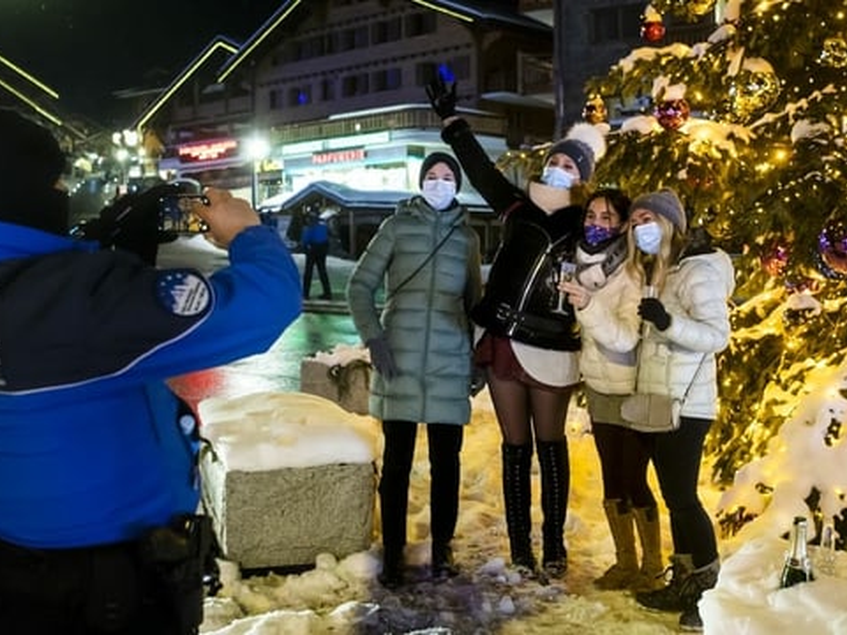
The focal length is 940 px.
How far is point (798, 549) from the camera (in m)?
3.186
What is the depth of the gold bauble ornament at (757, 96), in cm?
528.9
